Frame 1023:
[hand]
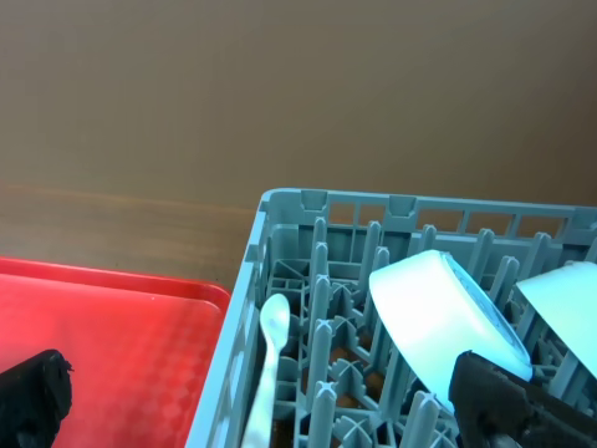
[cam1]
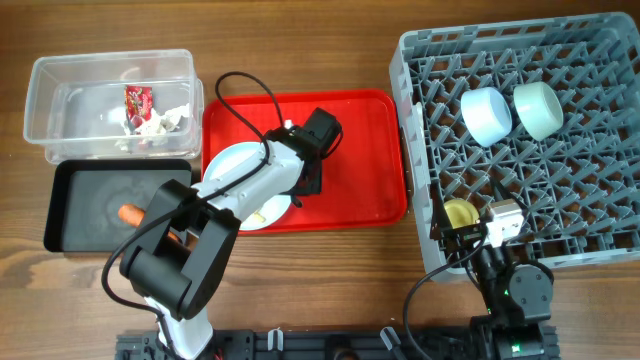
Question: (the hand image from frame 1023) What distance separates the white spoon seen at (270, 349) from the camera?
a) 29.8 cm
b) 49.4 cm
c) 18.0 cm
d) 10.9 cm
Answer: a

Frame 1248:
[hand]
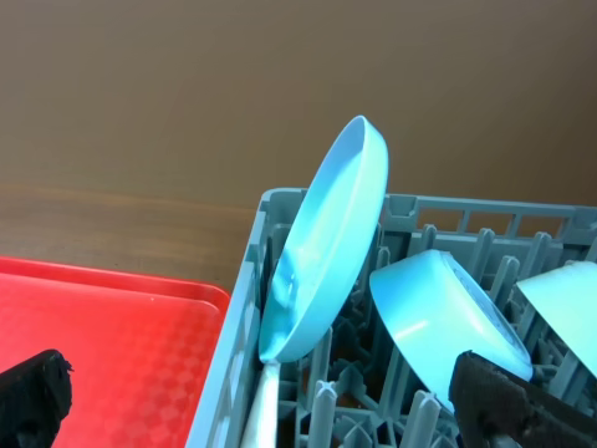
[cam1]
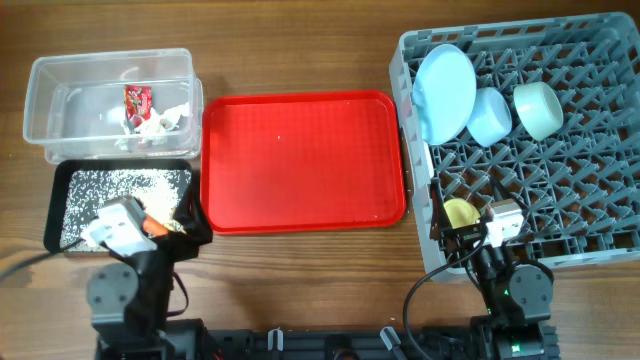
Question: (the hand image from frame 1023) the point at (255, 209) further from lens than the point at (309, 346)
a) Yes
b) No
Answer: a

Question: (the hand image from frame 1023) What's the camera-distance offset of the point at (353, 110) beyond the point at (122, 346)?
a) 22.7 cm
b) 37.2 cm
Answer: a

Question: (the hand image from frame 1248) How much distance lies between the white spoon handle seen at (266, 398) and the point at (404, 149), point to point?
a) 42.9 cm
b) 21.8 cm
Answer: a

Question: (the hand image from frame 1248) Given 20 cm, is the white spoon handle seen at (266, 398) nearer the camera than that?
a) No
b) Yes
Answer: a

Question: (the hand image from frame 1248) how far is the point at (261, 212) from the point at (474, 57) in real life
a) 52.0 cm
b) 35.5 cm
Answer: b

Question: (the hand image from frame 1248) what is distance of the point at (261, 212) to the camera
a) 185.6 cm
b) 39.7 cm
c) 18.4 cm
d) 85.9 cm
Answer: b

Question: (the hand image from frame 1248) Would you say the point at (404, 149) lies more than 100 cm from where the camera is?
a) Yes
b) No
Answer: b

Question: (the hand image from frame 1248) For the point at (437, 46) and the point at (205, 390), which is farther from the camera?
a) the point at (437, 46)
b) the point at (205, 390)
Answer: a

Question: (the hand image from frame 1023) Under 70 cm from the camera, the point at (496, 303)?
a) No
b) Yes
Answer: b

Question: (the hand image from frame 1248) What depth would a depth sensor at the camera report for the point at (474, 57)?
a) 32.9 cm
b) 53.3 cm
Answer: b

